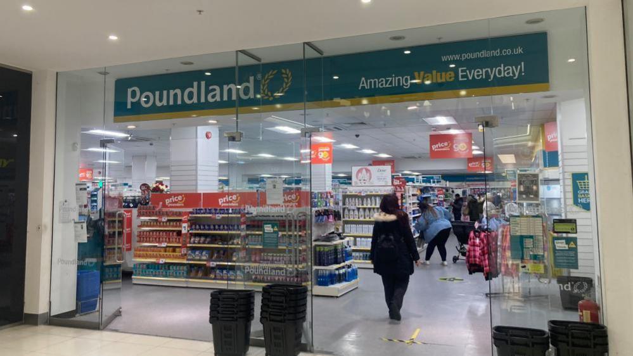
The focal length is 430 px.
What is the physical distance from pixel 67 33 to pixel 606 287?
5.51 m

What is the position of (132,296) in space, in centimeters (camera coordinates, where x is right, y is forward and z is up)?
(-323, 751, -208)

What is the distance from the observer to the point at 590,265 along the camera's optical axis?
12.4ft

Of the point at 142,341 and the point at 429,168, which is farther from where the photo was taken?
the point at 429,168

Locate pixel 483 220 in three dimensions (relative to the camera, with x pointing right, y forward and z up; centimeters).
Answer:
(250, 641, -64)

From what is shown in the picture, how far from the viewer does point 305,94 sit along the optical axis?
4953 mm

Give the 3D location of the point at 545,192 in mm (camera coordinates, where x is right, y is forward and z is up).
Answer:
(2170, 4051, -135)

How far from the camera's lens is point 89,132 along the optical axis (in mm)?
6230

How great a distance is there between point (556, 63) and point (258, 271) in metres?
3.86

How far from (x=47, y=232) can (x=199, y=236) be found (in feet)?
10.2

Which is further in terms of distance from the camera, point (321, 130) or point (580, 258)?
point (321, 130)

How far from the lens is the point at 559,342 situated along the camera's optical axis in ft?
10.8

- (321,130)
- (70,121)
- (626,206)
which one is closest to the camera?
(626,206)

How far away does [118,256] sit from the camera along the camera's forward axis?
607cm

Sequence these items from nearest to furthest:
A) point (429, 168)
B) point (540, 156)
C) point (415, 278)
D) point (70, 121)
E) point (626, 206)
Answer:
point (626, 206) < point (540, 156) < point (70, 121) < point (415, 278) < point (429, 168)

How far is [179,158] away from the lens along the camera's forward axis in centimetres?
946

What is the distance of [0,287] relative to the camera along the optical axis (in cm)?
527

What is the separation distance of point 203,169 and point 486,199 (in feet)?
22.1

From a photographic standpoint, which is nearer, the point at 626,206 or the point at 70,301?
the point at 626,206

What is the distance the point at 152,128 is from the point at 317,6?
4767mm

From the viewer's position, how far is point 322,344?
4.67m

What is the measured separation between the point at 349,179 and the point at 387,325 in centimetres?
1983

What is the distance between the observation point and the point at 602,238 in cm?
347
